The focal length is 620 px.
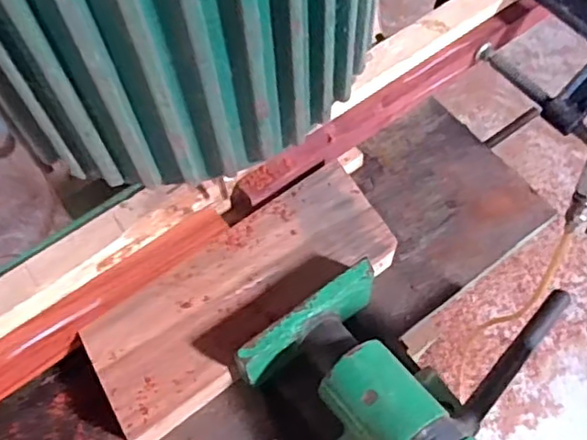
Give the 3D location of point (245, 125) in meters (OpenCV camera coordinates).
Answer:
(-0.021, -0.041, 0.269)

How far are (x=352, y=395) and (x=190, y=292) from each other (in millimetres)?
157

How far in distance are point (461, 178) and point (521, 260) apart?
0.919 metres

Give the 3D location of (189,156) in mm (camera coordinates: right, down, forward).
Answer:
(-45, -27, 268)

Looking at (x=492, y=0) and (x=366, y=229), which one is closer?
(x=366, y=229)

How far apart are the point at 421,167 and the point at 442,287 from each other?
0.397 ft

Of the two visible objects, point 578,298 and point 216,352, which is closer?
point 216,352

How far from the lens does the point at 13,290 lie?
1.517ft

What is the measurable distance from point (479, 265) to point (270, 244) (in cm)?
19.2

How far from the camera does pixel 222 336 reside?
47.4 centimetres

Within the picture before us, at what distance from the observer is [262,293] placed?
1.609ft

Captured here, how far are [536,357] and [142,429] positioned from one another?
111.2cm

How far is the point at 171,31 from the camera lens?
21.2 cm

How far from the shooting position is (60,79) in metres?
0.223

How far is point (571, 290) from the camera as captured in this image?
1437 millimetres

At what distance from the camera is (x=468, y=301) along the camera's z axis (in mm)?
1427

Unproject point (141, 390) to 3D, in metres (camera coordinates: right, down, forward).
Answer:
(-0.111, 0.126, 0.451)

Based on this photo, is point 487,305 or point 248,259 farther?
point 487,305

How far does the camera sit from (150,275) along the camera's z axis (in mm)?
499

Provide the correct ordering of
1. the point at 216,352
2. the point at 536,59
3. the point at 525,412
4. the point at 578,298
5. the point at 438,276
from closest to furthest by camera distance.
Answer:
the point at 216,352 < the point at 438,276 < the point at 525,412 < the point at 578,298 < the point at 536,59

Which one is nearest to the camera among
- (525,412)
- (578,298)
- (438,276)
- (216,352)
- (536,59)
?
(216,352)

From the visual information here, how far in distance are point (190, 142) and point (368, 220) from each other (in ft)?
0.899

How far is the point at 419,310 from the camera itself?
1.764ft
